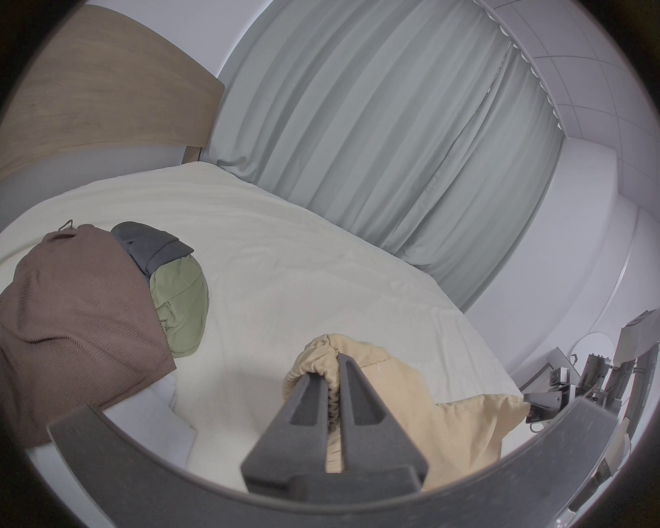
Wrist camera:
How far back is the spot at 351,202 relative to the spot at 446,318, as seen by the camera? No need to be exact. 38 cm
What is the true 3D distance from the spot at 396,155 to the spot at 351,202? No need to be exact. 42 cm
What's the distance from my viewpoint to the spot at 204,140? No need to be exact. 75 cm
